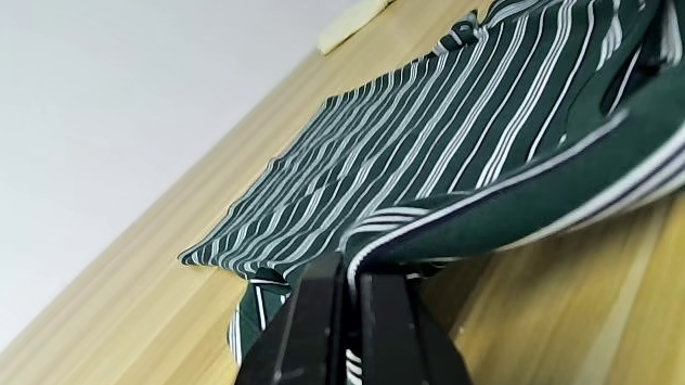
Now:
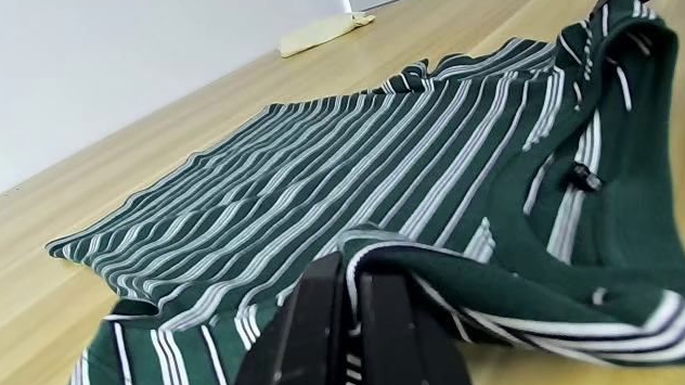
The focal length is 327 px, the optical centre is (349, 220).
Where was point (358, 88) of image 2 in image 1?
[408, 60]
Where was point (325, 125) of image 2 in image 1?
[384, 102]
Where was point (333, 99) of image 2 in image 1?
[385, 76]
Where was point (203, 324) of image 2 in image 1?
hidden
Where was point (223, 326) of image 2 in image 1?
hidden
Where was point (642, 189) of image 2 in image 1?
out of view
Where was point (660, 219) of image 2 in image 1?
out of view
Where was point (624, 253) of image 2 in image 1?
out of view
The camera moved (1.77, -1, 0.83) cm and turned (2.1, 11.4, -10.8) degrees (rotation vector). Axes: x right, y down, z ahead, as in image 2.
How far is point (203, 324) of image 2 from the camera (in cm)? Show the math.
Same point in image 1: hidden, so can't triangulate
Estimated depth ≈ 15.5 cm
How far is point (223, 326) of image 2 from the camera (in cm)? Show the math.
Same point in image 1: hidden, so can't triangulate
Estimated depth ≈ 14.4 cm
